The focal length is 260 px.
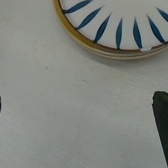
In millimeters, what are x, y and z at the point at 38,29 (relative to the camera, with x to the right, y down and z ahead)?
(-71, -86, 397)

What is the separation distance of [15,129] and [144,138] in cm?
18.4

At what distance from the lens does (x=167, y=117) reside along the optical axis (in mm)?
128

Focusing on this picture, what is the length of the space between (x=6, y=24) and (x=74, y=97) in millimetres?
165

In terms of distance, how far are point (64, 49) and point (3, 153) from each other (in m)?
0.176

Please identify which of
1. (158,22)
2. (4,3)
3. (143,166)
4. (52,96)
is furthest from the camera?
(4,3)

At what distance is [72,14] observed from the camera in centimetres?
33.4

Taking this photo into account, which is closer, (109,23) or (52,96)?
(109,23)

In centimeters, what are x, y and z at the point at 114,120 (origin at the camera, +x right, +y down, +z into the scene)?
(4.1, 5.0, 35.9)

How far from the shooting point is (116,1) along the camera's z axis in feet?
1.085

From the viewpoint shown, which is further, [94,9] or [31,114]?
[31,114]

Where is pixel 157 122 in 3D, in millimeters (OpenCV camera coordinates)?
(40, 21, 144)

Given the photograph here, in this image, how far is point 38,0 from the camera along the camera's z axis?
15.90 inches

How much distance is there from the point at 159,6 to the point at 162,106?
221 millimetres

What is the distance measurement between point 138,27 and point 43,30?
0.500ft

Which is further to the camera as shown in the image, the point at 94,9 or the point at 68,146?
the point at 68,146

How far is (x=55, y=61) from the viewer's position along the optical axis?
1.262 ft

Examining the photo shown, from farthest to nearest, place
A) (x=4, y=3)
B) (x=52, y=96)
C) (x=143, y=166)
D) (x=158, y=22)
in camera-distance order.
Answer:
(x=4, y=3) > (x=52, y=96) > (x=143, y=166) > (x=158, y=22)

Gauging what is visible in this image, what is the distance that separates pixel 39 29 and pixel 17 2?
65 millimetres

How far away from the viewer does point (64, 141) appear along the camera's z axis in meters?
0.367

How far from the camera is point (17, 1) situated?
0.410m

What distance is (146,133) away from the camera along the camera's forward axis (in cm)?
34.9

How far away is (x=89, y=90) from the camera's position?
0.370m
